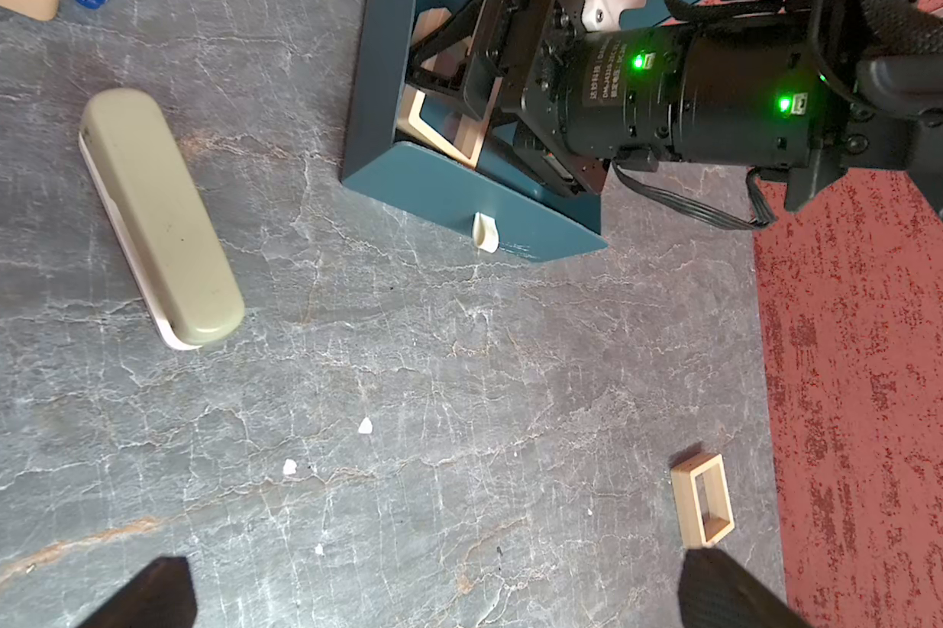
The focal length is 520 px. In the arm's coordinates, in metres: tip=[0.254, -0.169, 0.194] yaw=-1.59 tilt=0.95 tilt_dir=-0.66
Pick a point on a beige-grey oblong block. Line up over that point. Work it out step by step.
Beige-grey oblong block: pixel (159, 219)
Spot straight below the gripper: (178, 486)
Error right in the image ≈ -0.029 m
Error up in the image ≈ 0.101 m
Image right, in the arm's axes = (cos(yaw), sin(yaw)) = (cos(-1.59), sin(-1.59)) = (-0.019, -1.000)
Image up, in the arm's axes = (-sin(yaw), cos(yaw)) = (1.000, -0.019)
Move = error right * image right + error up * image up = -0.029 * (-0.019, -1.000) + 0.101 * (1.000, -0.019) = (0.102, 0.027) m
Target = tip + move = (0.254, -0.169) + (0.102, 0.027) = (0.356, -0.142) m
Distance to move = sqrt(0.102^2 + 0.027^2) = 0.106 m
Already lined up (within 0.02 m)? 0.106 >= 0.02, so no
